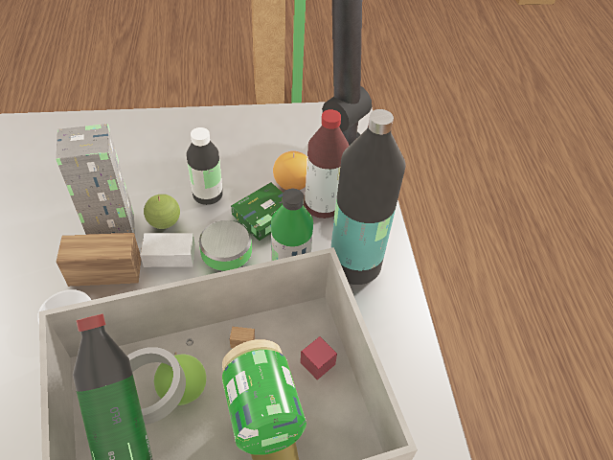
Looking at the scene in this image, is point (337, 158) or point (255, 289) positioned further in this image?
point (337, 158)

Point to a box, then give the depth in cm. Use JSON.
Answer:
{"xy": [259, 210], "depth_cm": 100.5}

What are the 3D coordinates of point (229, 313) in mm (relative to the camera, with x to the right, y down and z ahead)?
(-115, 126, 879)

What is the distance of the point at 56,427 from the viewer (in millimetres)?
692

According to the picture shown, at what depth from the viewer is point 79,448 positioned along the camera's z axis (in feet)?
2.503

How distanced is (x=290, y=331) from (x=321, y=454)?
0.188 m

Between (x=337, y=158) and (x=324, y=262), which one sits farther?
(x=337, y=158)

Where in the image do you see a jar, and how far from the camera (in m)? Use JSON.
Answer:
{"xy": [261, 398], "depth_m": 0.648}

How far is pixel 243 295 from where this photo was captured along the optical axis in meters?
0.853

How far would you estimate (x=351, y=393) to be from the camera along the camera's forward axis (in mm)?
825

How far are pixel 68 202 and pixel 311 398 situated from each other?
21.77 inches

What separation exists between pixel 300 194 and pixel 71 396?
1.367 ft

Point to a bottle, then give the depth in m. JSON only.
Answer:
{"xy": [291, 227], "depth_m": 0.830}

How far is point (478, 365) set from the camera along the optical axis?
184.2 centimetres

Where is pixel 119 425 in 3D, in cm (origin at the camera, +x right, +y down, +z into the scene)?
(-20.5, 21.4, 64.5)

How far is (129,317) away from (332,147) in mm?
394

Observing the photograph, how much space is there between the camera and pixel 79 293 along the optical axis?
893mm

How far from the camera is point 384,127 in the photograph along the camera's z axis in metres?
0.728

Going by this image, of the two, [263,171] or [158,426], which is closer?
[158,426]

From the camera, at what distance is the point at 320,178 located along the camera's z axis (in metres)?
0.958
